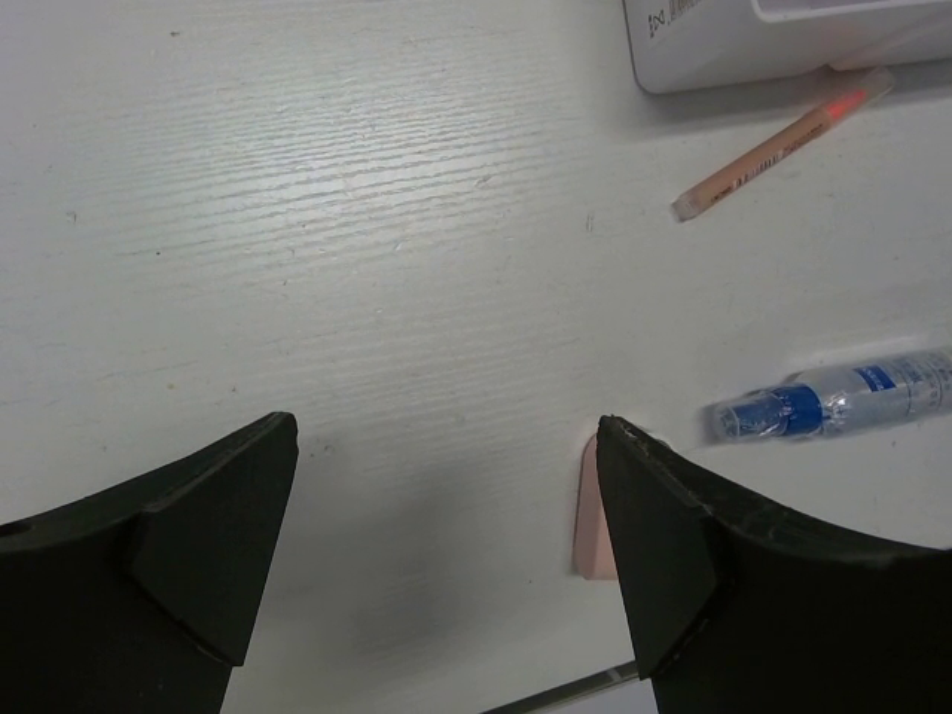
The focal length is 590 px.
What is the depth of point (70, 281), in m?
0.206
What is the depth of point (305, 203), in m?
0.222
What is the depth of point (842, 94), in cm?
26.7
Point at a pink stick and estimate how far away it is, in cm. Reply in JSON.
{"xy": [781, 145], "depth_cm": 25.8}
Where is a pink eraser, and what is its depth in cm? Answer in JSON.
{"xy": [591, 513], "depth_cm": 24.6}
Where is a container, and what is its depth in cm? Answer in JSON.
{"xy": [774, 36], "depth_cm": 19.8}
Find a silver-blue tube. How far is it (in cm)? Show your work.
Location: (833, 399)
Opposite edges: (825, 366), (837, 436)
Apparent span = sqrt((837 - 825)**2 + (436 - 366)**2) = 71 px
Actual span ~ 3.2 cm
Distance from the camera = focal length * actual span / apparent span = 590 * 3.2 / 71 = 26.6 cm
